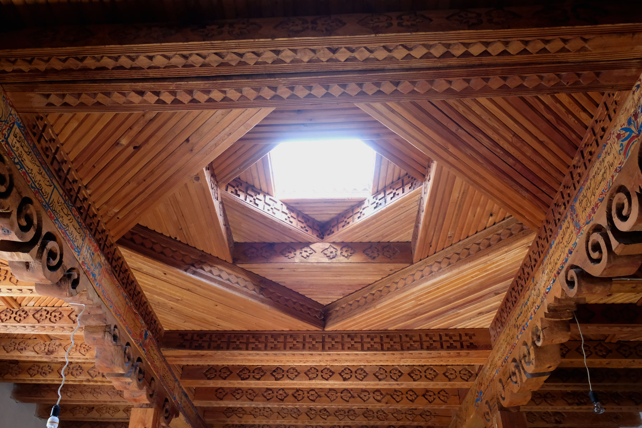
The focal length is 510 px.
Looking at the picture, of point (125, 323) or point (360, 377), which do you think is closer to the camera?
point (125, 323)

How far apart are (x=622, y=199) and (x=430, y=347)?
140 inches

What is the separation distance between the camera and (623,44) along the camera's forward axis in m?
2.56

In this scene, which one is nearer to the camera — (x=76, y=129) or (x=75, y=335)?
(x=76, y=129)

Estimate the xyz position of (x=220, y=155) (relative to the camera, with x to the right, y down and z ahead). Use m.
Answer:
(-0.88, -0.51, 4.43)

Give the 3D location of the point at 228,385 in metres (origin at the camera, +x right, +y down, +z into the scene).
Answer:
(-1.26, 2.32, 6.89)

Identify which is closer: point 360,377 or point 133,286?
point 133,286

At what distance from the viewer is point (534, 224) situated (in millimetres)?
4066

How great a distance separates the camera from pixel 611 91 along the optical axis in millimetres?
2768

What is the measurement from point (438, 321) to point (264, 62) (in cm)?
405

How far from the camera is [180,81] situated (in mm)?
2852

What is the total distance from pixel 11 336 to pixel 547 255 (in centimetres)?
638

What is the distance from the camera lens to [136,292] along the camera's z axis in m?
4.97

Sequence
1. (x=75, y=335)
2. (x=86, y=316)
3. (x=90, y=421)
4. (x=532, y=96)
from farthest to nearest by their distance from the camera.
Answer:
1. (x=90, y=421)
2. (x=75, y=335)
3. (x=86, y=316)
4. (x=532, y=96)

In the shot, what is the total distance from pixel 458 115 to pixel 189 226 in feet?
8.95

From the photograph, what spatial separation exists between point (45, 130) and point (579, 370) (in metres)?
6.89

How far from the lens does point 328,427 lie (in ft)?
27.5

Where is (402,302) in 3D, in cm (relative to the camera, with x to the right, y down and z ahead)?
(88, 95, 545)

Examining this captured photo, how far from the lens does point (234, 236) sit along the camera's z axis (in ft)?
18.0

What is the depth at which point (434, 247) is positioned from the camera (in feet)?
16.7

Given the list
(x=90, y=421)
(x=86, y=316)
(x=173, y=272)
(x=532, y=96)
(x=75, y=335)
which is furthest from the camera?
(x=90, y=421)

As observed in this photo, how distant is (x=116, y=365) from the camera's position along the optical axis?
4656 mm

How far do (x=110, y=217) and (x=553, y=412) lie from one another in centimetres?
716
